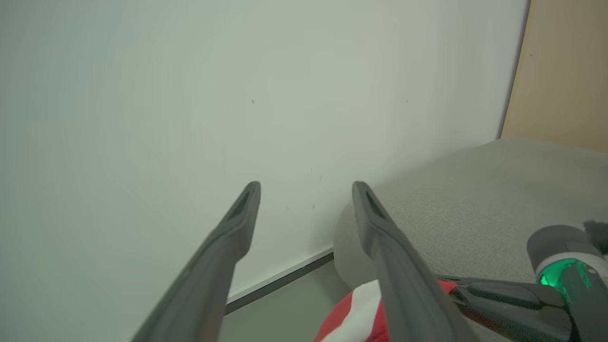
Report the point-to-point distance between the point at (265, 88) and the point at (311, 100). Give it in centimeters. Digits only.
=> 13.8
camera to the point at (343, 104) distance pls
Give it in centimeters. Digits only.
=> 68.2
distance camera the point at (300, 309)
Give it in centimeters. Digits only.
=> 68.6
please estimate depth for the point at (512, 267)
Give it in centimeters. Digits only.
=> 37.9
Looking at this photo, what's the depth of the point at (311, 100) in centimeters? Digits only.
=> 62.2
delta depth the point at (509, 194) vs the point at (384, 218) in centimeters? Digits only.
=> 48.7
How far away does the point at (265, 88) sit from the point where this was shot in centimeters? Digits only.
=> 54.3
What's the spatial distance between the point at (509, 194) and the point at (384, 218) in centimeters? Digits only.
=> 69.9
